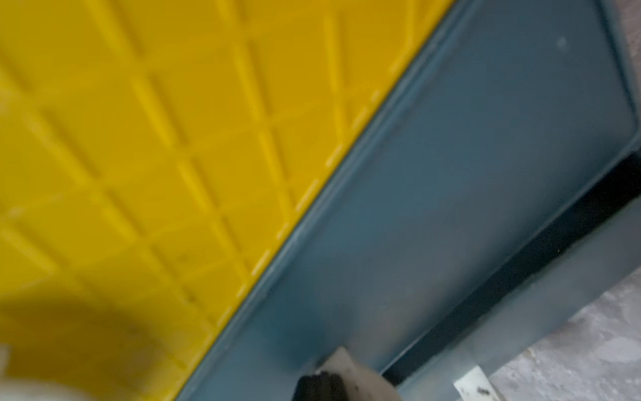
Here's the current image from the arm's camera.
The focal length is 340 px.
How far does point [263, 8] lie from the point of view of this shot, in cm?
The camera is 3.6 cm from point [263, 8].
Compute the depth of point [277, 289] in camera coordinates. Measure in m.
Somewhere near 0.064 m.
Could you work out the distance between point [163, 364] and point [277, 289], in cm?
They're about 2.6 cm apart.
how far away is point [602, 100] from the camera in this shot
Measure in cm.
It's about 6.4 cm away.
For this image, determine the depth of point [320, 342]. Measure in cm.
I'd estimate 8.6 cm.
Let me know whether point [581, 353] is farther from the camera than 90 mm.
yep
